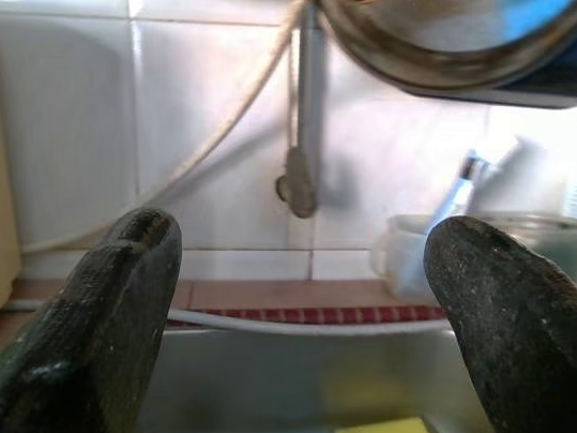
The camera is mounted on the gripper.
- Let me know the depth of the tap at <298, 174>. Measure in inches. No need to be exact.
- 16 in.
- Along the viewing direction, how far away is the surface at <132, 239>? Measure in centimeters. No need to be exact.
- 8 cm.
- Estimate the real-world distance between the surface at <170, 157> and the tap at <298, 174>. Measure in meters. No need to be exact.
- 0.14 m.
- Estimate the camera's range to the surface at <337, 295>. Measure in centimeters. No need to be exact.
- 48 cm.
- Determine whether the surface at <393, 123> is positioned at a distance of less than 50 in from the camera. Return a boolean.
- True
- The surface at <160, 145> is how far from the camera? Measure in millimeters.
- 441 mm.
